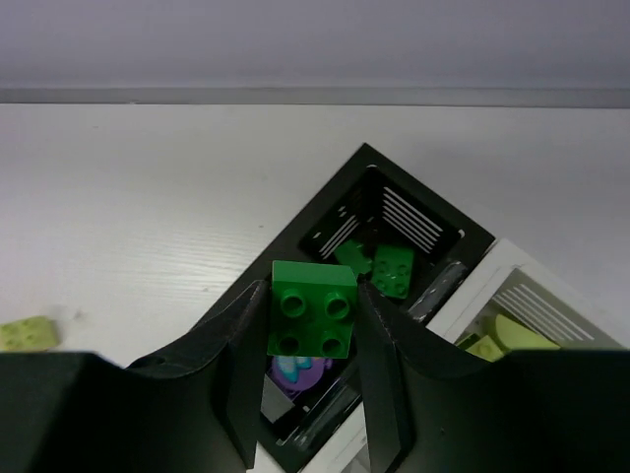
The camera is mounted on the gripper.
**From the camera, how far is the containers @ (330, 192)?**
roughly 10.3 inches

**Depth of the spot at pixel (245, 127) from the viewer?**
roughly 17.3 inches

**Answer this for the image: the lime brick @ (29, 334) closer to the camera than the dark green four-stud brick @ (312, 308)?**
no

